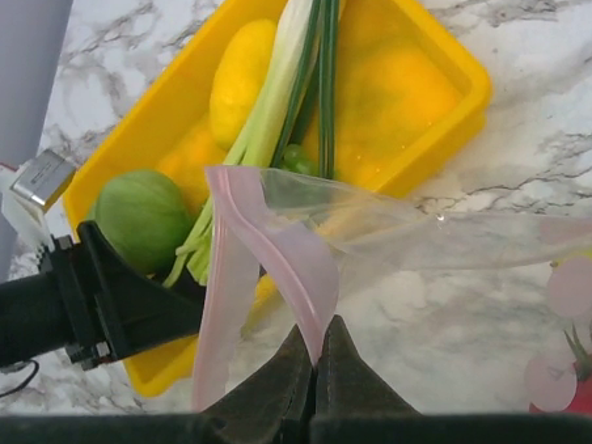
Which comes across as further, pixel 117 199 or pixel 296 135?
pixel 117 199

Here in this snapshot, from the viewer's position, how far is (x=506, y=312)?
0.335 metres

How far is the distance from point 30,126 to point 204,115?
0.361 m

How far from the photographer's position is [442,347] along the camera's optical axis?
35.7 centimetres

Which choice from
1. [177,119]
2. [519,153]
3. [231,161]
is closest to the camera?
[519,153]

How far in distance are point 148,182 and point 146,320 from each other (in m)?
0.150

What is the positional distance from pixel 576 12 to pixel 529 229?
164 millimetres

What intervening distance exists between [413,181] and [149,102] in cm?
26.8

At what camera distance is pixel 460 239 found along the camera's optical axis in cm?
36.8

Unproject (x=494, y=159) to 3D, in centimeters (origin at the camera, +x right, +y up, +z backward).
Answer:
(14.7, 4.7, -37.3)

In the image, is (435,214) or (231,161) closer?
(435,214)

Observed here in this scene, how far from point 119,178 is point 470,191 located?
1.025 ft

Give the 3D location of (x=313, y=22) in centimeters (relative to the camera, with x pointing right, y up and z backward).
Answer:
(1.5, 15.9, -42.2)

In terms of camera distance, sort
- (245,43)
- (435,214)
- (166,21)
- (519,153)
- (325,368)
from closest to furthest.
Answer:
(325,368)
(519,153)
(435,214)
(245,43)
(166,21)

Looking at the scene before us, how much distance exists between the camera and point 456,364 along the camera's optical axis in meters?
0.350

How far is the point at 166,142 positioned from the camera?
0.540 metres

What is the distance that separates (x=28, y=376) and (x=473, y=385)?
0.535 metres

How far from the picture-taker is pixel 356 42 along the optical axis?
18.09 inches

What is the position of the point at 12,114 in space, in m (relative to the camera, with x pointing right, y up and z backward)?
(-0.382, 0.144, -0.741)

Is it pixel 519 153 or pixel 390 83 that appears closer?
pixel 519 153

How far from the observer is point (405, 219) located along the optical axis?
1.306ft

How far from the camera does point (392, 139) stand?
0.421 m

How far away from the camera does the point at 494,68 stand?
38.8 cm
